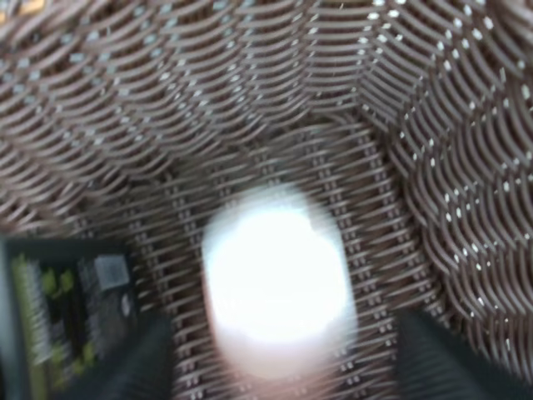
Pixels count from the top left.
Q1. Okay, so there's the small pink bottle located at (278, 287). Is the dark green bottle located at (72, 312) farther from the camera than that, or closer?
A1. closer

Q2. in this photo, which way does the small pink bottle located at (278, 287) have to slide to end up at the dark green bottle located at (72, 312): right or left?
A2. left

